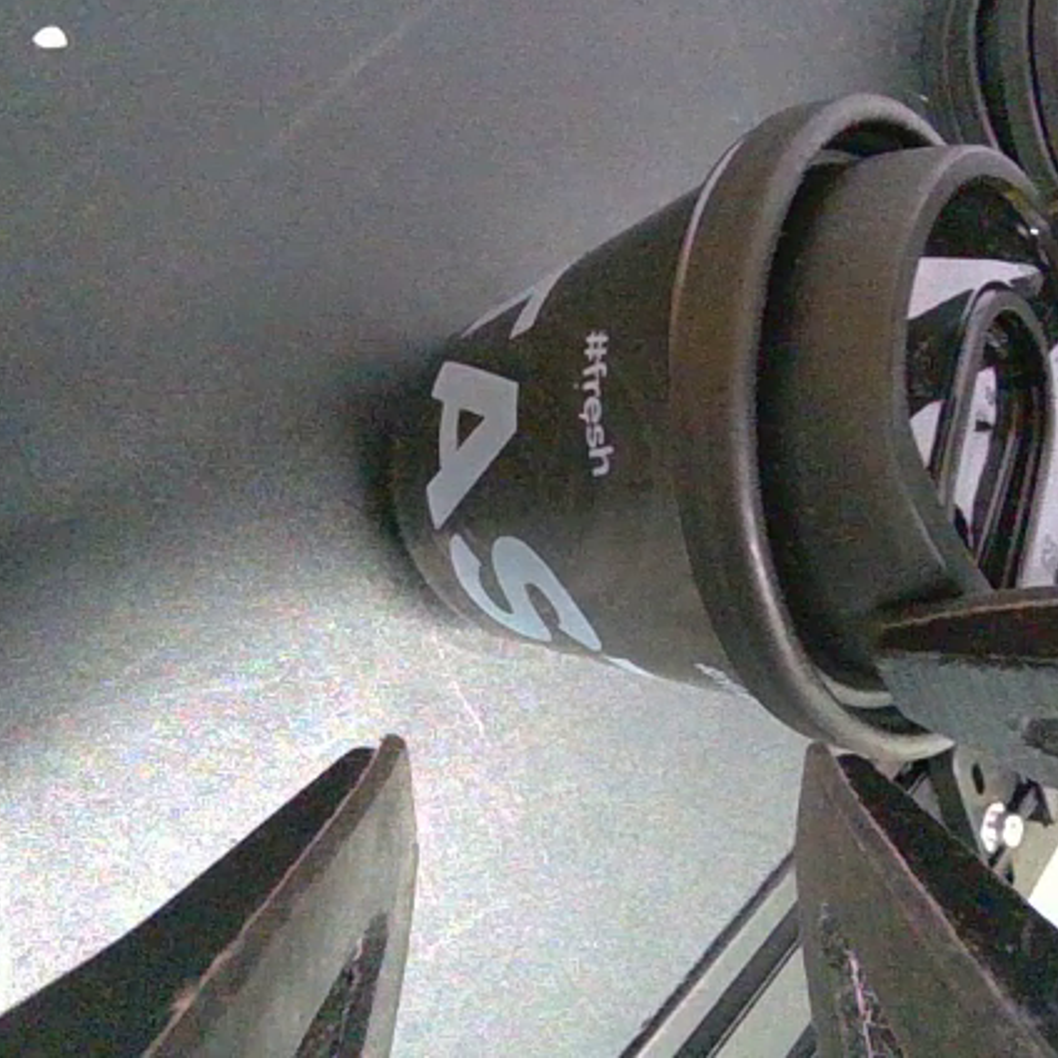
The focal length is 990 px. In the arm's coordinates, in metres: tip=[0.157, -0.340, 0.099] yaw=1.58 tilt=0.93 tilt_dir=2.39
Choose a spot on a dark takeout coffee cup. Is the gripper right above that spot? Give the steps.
Dark takeout coffee cup: pixel (575, 497)
Spot straight below the gripper: (228, 731)
Offset right in the picture ≈ 0.013 m
Offset up in the picture ≈ 0.034 m
Picture right, in the arm's axes = (cos(yaw), sin(yaw)) = (cos(1.58), sin(1.58)) = (-0.009, 1.000)
Picture up, in the arm's axes = (-sin(yaw), cos(yaw)) = (-1.000, -0.009)
Move = offset right · picture right + offset up · picture up = 0.013 · (-0.009, 1.000) + 0.034 · (-1.000, -0.009) = (-0.034, 0.013) m
Goal = tip + move = (0.157, -0.340) + (-0.034, 0.013) = (0.123, -0.327) m
Length of the move = √((-0.034)² + 0.013²) = 0.036 m
Lined up (within 0.02 m)? 0.036 ≥ 0.02, so no
